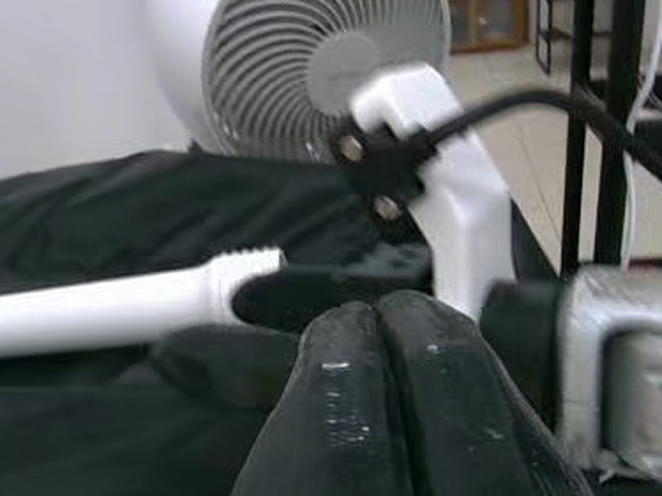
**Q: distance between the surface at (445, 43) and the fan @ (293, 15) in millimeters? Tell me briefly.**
Best guess: 143 millimetres.

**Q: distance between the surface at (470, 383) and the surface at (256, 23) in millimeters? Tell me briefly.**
Best guess: 541 millimetres.

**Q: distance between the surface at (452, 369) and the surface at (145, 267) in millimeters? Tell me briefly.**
Best guess: 361 millimetres.

